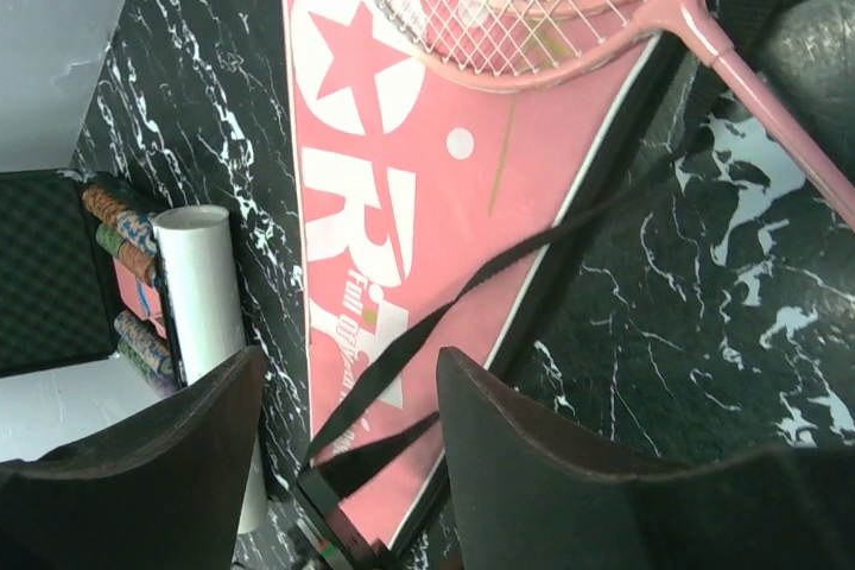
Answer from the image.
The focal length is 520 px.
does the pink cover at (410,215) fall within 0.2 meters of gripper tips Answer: yep
